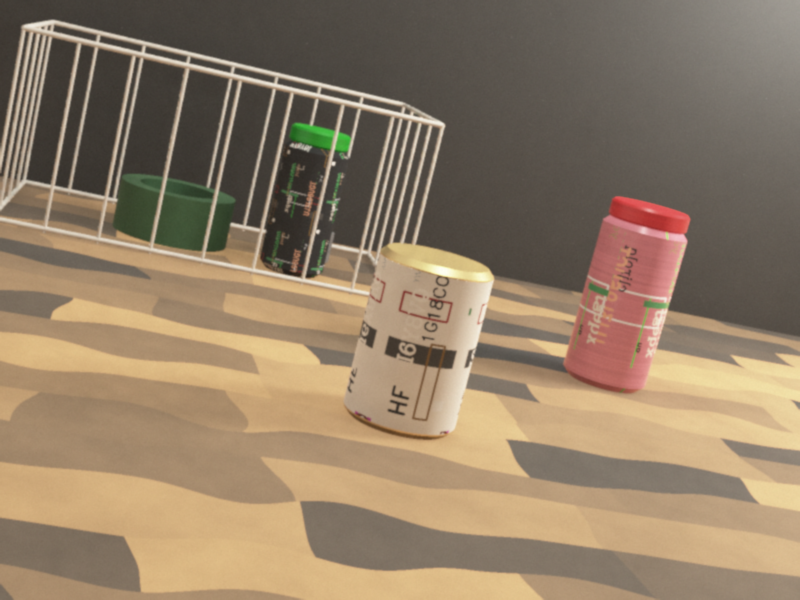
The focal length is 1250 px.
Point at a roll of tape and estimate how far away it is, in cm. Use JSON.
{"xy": [174, 214], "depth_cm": 117.3}
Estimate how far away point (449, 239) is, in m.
1.45
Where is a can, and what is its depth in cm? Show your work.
Location: (417, 341)
Endpoints: (394, 434), (440, 250)
Apparent size = √((440 - 394)² + (434 - 250)²) = 190 px
True size ≈ 12.1 cm
Depth = focal length × true size / apparent size = 1250 × 12.1 / 190 = 79.6 cm
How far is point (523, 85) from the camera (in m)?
1.42
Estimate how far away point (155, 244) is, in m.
1.18
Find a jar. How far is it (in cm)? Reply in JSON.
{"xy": [304, 201], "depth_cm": 116.3}
